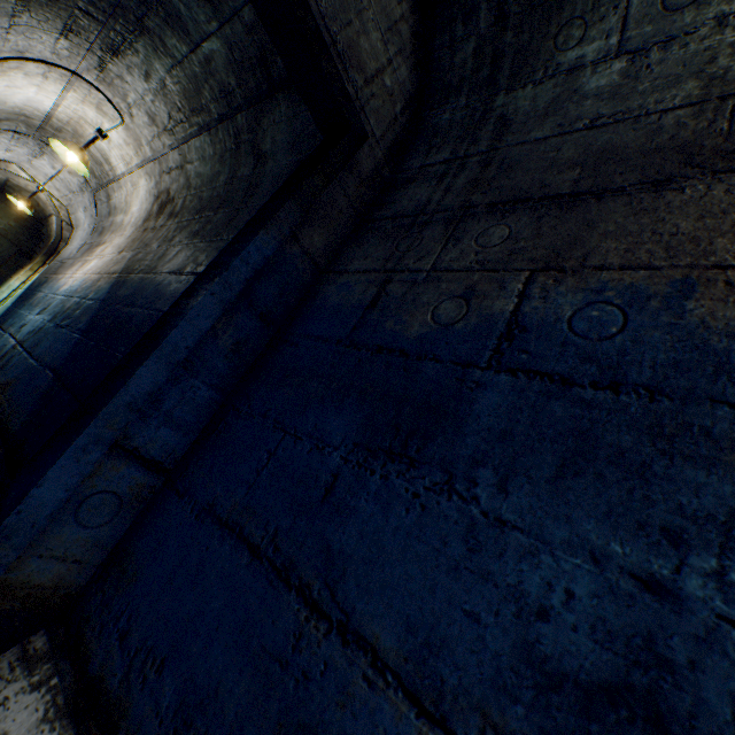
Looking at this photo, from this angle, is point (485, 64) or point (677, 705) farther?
point (485, 64)

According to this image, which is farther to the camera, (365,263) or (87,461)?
(365,263)

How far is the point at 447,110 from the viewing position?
174 centimetres

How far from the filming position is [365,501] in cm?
83

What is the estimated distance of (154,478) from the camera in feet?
3.96

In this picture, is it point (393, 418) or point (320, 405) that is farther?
point (320, 405)

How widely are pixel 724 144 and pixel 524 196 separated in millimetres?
487

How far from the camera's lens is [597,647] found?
0.52 metres

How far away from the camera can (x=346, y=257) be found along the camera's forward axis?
1.55 m

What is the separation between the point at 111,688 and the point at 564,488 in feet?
3.61

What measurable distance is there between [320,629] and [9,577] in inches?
35.2

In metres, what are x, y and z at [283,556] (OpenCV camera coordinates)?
(-0.19, 0.44, 0.85)

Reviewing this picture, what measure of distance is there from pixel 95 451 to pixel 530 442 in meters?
1.14

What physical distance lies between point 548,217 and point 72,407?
2.42 meters

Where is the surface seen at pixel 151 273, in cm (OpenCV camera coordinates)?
(-170, -73, 288)

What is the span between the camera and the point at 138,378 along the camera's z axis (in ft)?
3.59

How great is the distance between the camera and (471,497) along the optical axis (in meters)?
0.73

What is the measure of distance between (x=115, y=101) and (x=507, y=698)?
17.5ft

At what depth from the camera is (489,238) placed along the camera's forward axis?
1182 mm

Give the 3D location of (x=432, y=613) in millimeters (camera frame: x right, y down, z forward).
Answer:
(113, 430, 642)

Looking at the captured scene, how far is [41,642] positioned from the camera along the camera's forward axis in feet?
3.30

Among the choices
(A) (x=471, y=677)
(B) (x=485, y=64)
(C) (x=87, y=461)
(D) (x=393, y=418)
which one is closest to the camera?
(A) (x=471, y=677)

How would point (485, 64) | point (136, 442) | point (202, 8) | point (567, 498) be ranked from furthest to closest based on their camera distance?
1. point (202, 8)
2. point (485, 64)
3. point (136, 442)
4. point (567, 498)
